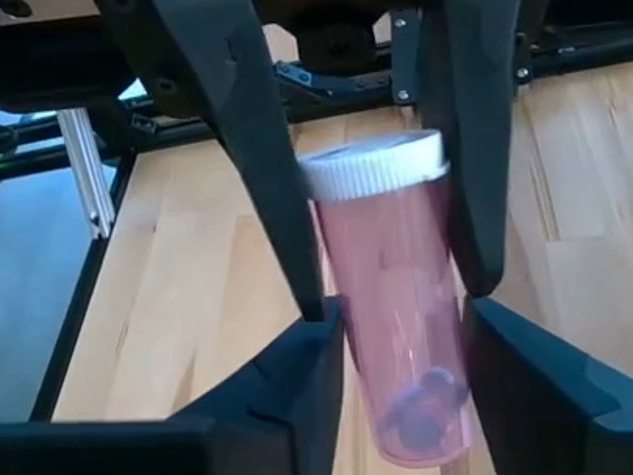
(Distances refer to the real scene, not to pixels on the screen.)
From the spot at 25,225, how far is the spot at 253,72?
82.3 inches
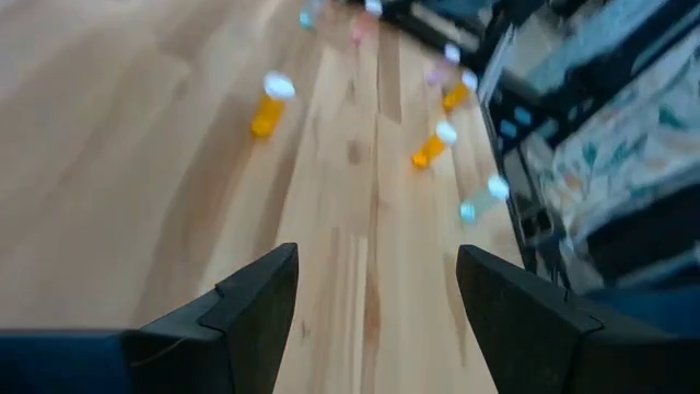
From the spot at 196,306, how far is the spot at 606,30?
133.8 inches
